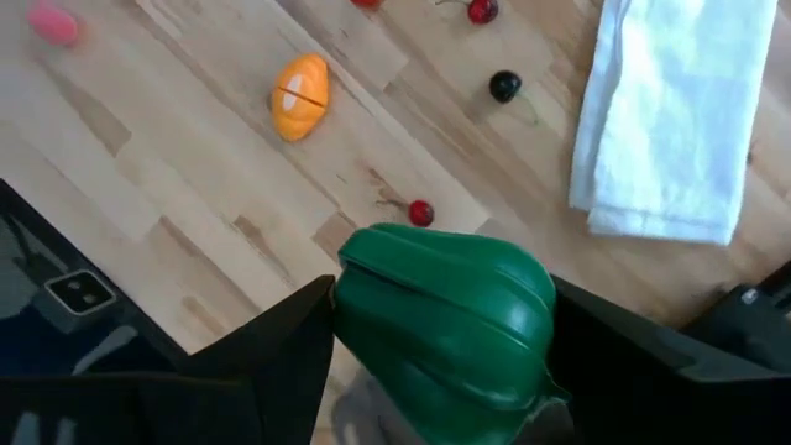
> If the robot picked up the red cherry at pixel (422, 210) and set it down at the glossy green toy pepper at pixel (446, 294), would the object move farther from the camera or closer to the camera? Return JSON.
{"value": "closer"}
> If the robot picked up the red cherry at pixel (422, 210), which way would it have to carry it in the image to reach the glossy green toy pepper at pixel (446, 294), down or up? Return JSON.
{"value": "down"}
